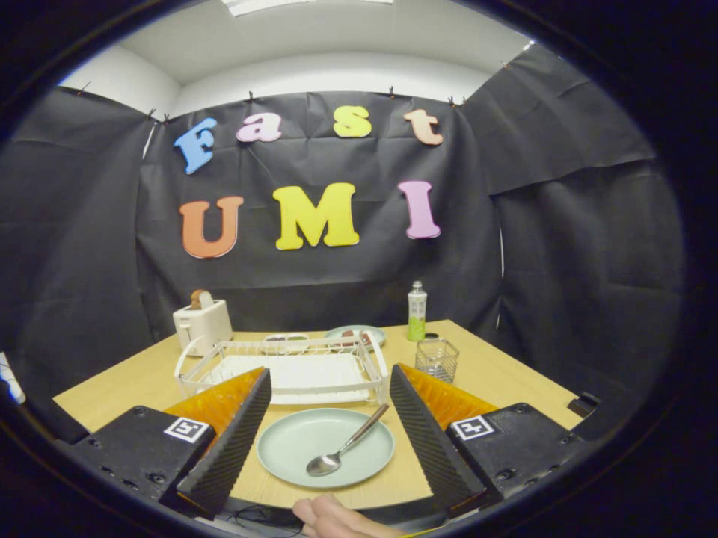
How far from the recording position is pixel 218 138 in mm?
833

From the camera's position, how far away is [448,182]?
1.026 metres

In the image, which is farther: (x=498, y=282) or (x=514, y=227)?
(x=498, y=282)

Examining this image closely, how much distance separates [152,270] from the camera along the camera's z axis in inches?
31.43

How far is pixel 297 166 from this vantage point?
3.022 ft

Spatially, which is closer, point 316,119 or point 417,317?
point 417,317

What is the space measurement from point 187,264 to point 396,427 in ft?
3.328

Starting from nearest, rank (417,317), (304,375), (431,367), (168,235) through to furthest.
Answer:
(431,367) → (304,375) → (417,317) → (168,235)

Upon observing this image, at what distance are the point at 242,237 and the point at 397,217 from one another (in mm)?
657

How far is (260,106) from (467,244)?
4.206ft

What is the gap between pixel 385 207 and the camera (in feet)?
3.301

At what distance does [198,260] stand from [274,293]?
37.4cm

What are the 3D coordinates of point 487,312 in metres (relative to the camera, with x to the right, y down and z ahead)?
(0.645, 0.240, 1.059)

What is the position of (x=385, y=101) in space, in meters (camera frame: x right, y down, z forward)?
(0.181, -1.039, 0.989)

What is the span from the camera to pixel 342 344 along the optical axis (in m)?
0.629

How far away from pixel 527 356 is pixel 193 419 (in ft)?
3.866

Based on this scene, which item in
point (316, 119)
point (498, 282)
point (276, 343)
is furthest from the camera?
point (498, 282)

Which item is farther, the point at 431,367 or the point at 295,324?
the point at 295,324

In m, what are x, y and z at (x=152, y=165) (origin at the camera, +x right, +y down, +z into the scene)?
(-1.002, -0.617, 0.741)

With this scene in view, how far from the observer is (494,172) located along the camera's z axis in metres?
0.972

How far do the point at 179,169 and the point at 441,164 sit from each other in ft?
4.121

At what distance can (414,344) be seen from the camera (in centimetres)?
70.9

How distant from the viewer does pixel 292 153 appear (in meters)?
0.912
